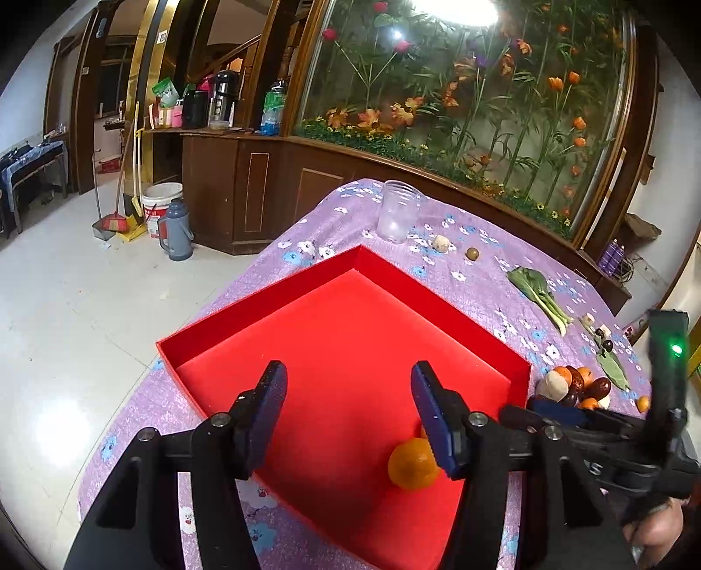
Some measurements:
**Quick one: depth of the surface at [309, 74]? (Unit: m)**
1.044

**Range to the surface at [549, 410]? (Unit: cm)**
17.3

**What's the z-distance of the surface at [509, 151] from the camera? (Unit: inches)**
43.2

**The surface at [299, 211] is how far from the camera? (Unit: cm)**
146.2

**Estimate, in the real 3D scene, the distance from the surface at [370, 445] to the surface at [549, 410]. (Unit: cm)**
16.2

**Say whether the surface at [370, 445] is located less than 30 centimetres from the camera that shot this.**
yes

